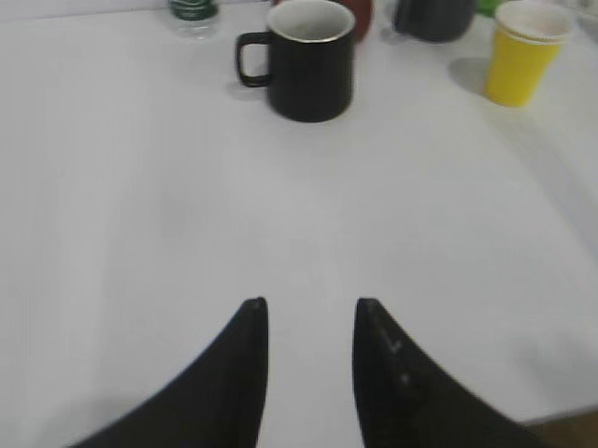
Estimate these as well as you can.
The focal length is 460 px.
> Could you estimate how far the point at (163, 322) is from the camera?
about 31.4 centimetres
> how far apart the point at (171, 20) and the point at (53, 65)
about 15.8 centimetres
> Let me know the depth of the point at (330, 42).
about 40.6 centimetres
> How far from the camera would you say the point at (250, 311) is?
about 10.7 centimetres
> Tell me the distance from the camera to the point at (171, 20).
about 59.7 centimetres
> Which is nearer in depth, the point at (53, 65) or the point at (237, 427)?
the point at (237, 427)
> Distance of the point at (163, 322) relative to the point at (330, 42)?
about 27.0 centimetres
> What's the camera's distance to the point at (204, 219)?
about 37.4 centimetres
